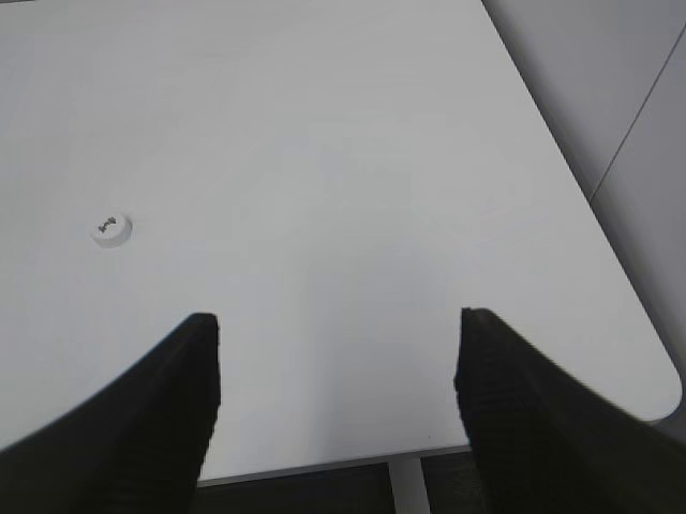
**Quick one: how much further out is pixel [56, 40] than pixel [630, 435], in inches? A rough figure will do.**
Compared with pixel [630, 435], pixel [56, 40] is farther from the lens by 21 in.

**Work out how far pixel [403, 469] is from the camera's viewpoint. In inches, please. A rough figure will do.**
Along the camera's viewing axis, pixel [403, 469] is 14 in out.

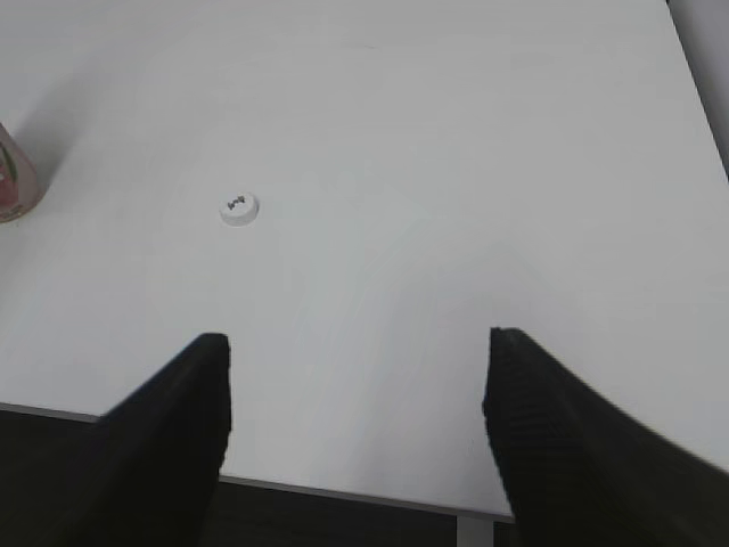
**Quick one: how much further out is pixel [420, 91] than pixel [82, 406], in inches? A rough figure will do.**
Compared with pixel [82, 406], pixel [420, 91] is farther from the lens by 7 in.

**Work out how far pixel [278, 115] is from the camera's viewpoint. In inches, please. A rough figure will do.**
Along the camera's viewing axis, pixel [278, 115] is 21 in out.

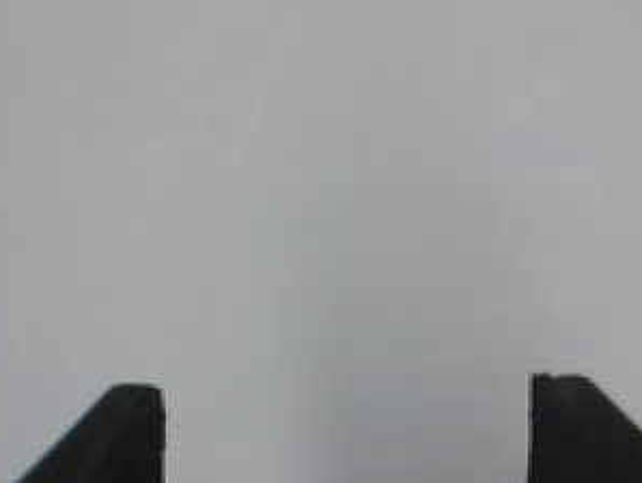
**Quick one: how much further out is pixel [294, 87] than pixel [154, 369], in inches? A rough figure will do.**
Compared with pixel [154, 369], pixel [294, 87] is farther from the lens by 3 in.

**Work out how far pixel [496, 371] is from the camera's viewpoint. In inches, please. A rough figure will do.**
Along the camera's viewing axis, pixel [496, 371] is 15 in out.

